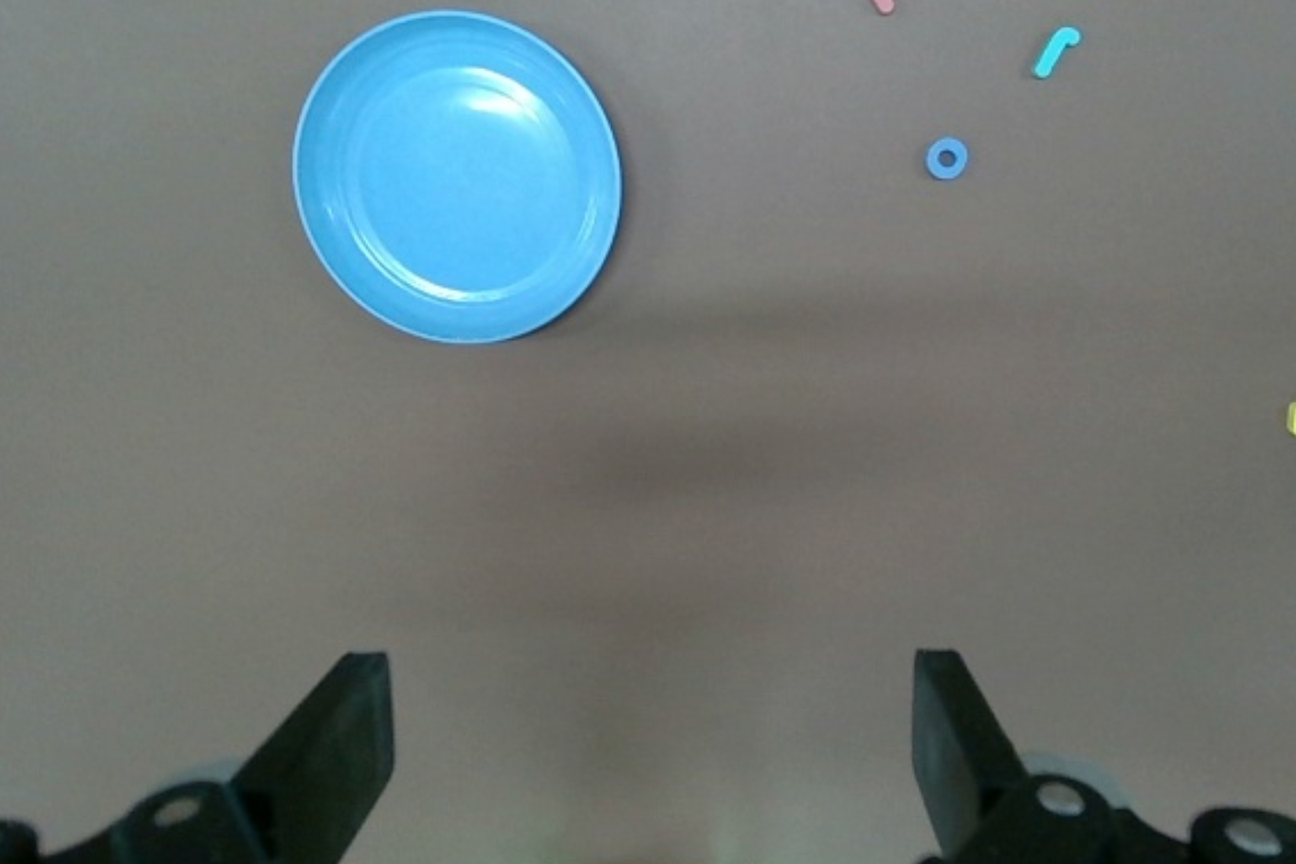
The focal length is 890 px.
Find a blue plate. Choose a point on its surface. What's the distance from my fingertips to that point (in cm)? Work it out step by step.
Where the fingertips would meet: pixel (655, 669), depth ≈ 16.4 cm
Blue plate: pixel (458, 177), depth ≈ 54.8 cm
Ahead = object depth − fingertip depth = 54.8 − 16.4 = 38.4 cm
Right of the fingertips ≈ -14.6 cm
Down from the fingertips ≈ -16.0 cm
Straight-line distance = √(ahead² + right² + down²) = √(38.4² + (-14.6)² + (-16.0)²) = 44.1 cm
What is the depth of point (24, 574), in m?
0.621
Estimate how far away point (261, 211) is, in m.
0.558
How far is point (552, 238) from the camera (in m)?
0.555
